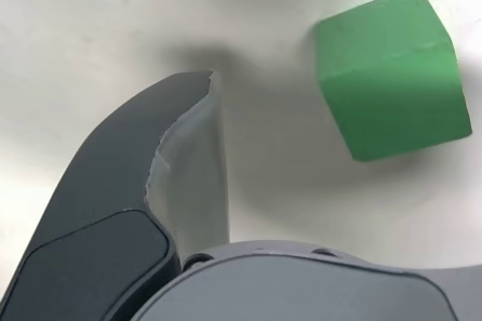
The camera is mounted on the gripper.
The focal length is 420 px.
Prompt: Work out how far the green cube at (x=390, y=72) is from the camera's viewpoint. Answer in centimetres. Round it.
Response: 13 centimetres.

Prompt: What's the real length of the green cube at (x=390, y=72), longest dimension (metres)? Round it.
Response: 0.05 metres.

